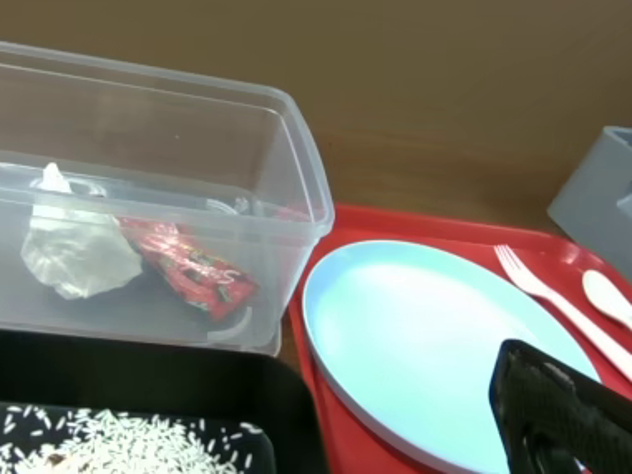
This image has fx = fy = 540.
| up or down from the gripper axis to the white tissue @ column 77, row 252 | down |
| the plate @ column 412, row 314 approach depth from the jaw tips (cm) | 22.3 |
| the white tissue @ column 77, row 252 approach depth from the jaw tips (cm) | 15.1 |
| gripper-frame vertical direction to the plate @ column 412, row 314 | down |
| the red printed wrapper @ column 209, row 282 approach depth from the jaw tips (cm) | 15.6 |
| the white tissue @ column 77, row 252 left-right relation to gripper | left |
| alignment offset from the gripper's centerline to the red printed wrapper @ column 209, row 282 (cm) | 1.3 left; 10.0 down |
